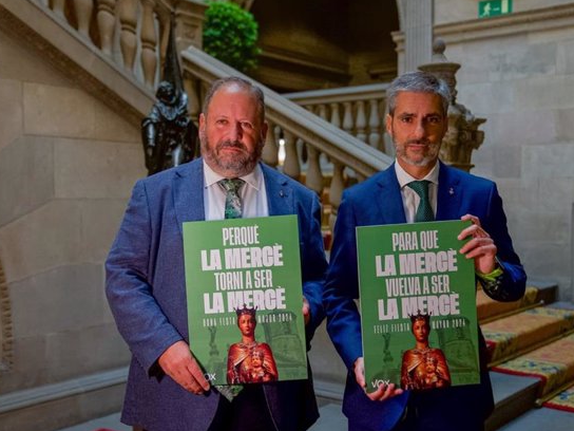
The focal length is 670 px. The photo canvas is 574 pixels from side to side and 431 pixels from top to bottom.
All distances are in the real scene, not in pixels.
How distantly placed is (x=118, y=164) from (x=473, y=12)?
13.7ft

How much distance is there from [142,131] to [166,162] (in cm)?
21

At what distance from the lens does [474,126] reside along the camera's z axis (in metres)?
4.57

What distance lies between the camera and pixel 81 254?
4.23 metres

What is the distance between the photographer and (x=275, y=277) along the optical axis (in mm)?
1593

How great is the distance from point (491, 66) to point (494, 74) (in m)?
0.10

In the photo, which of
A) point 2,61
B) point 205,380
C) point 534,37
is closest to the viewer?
point 205,380

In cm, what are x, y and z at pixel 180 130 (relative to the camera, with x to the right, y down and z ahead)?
(-57, -46, 360)

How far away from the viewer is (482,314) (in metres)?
5.09

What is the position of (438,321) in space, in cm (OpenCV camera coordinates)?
(37, 26, 162)

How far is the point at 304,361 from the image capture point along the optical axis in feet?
5.21

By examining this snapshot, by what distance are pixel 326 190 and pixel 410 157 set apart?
503 centimetres

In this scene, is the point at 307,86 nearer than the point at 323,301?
No

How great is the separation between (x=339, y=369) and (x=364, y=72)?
32.0 feet

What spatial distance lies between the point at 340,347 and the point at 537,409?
2907 mm

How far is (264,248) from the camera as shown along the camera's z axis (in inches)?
62.6

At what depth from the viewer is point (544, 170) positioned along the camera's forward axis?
255 inches

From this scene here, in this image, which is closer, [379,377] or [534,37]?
[379,377]

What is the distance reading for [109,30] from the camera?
428 cm

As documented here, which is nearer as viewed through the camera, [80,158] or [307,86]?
[80,158]

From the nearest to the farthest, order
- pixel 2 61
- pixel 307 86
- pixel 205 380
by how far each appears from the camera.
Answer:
pixel 205 380 < pixel 2 61 < pixel 307 86

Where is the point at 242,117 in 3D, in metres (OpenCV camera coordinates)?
(-0.11, -0.24, 1.66)

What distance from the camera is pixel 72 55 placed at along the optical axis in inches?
157
